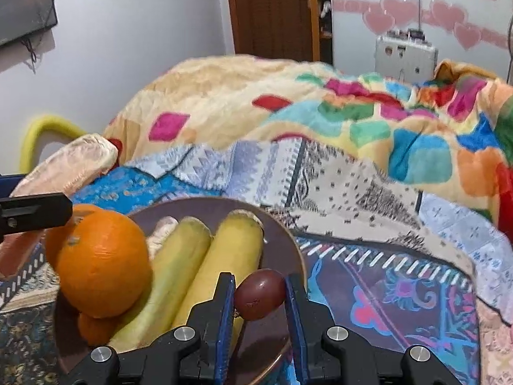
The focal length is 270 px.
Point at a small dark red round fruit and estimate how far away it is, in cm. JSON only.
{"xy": [260, 293], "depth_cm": 11.2}
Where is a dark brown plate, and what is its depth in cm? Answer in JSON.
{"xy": [263, 345], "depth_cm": 14.2}
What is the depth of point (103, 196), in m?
0.309
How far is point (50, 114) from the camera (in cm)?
97.5
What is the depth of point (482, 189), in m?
0.325
